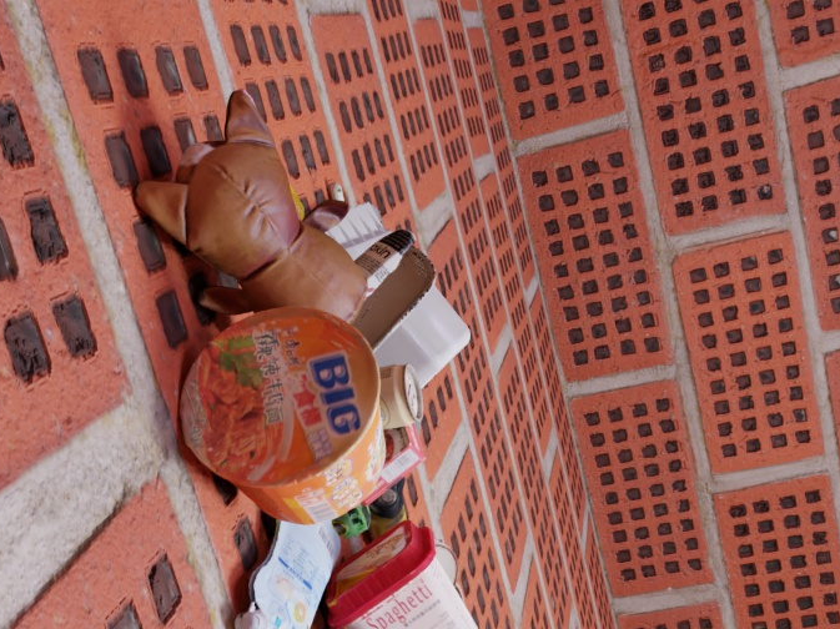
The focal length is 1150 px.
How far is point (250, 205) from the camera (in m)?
0.84
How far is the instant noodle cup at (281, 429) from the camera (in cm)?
88.0
